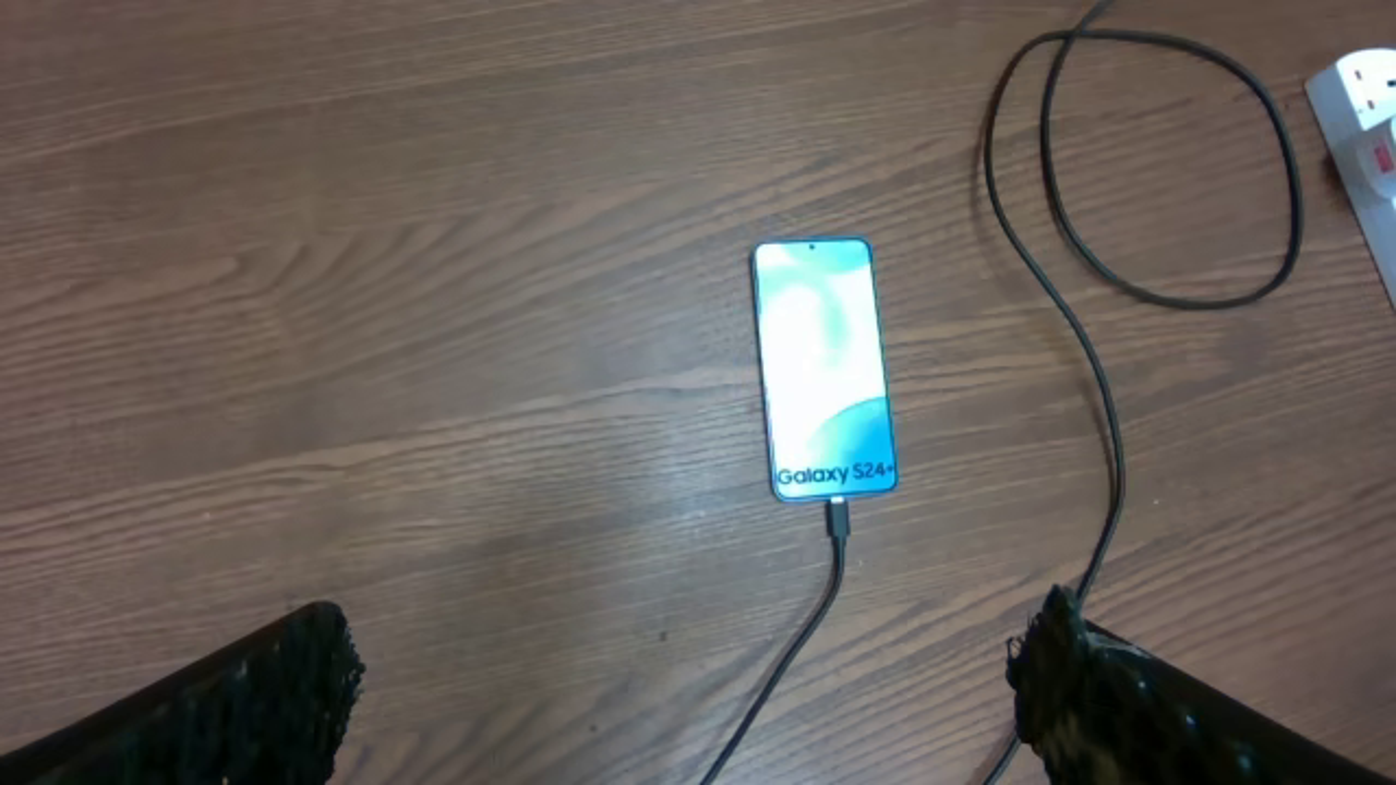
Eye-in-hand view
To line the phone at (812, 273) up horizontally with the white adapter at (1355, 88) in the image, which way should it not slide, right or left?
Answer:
left
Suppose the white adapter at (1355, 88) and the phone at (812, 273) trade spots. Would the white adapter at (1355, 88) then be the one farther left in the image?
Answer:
yes
